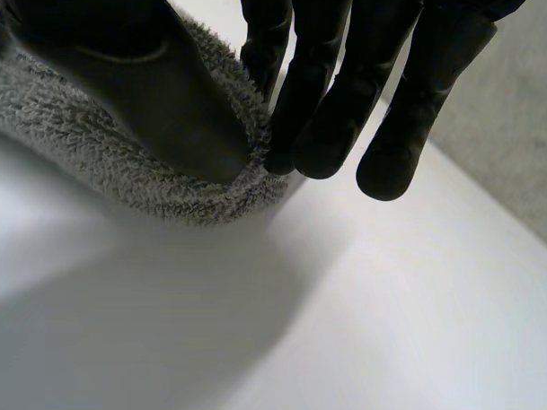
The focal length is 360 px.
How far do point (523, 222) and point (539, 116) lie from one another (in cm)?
17.4

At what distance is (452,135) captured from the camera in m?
0.62

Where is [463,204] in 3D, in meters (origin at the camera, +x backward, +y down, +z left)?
(-0.451, -0.001, -0.242)

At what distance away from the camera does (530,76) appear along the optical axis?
539mm

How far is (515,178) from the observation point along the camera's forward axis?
1.917 feet

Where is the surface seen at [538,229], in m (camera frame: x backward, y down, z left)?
(-0.586, 0.040, -0.441)

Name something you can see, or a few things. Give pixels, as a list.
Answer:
- towel [122,158]

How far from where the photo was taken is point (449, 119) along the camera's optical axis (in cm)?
61.2

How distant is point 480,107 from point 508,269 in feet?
1.08

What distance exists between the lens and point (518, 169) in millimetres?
578

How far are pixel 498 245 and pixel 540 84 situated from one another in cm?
30.1

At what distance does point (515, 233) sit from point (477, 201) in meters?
0.07

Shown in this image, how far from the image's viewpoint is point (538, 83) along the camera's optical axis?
53.6cm

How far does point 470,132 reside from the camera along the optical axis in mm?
601

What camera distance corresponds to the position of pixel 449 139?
620 millimetres
